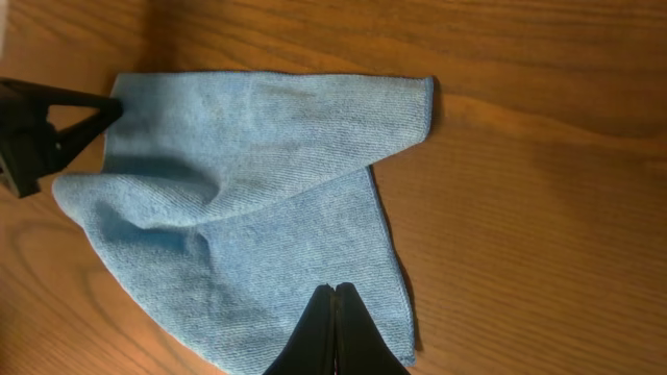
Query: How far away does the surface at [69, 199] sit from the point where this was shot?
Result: 26.7cm
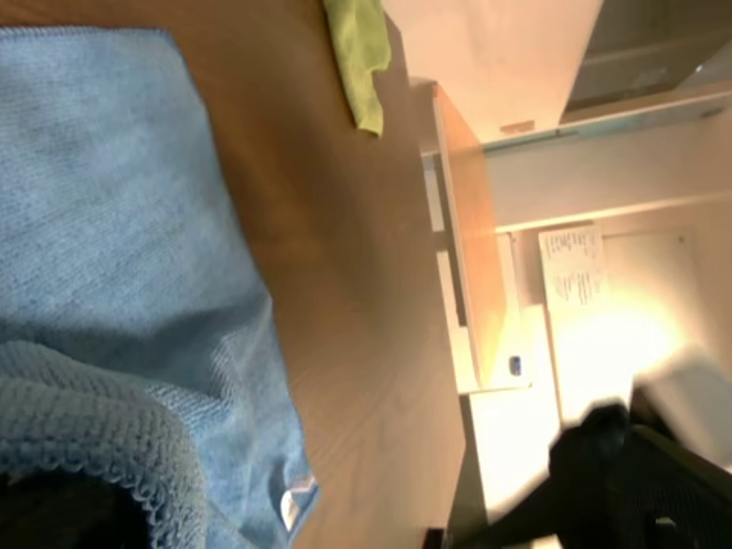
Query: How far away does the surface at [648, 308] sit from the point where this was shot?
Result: 341.5cm
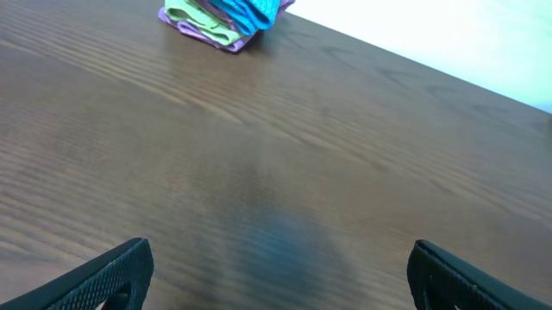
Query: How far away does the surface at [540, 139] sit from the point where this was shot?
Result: 51.7cm
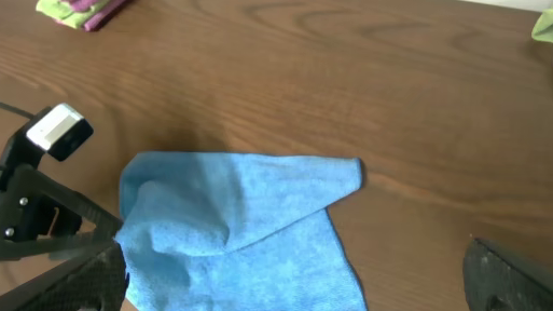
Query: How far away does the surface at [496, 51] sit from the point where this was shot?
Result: 46.7cm
